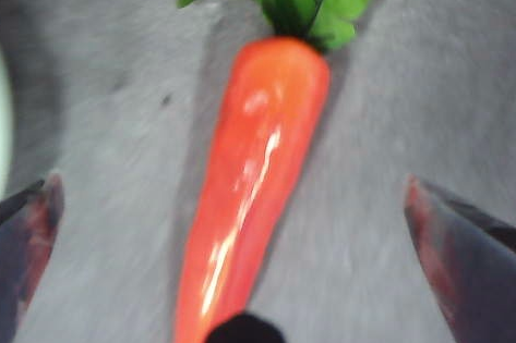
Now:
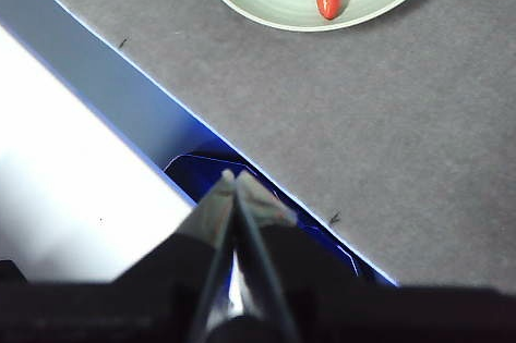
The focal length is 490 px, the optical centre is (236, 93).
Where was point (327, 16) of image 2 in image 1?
out of view
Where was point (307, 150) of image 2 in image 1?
out of view
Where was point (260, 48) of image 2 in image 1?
out of view
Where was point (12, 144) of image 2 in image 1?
out of view
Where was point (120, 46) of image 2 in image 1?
out of view
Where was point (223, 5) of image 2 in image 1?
out of view
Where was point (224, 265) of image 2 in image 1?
on the gripper
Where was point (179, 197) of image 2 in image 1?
out of view
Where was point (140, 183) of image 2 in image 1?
out of view
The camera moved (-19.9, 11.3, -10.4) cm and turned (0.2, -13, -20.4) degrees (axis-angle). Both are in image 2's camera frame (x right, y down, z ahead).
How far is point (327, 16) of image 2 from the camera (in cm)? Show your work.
Same point in image 1: out of view, so can't triangulate
Depth: about 34.6 cm
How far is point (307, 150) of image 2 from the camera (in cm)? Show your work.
Same point in image 1: out of view, so can't triangulate
Depth: about 34.2 cm
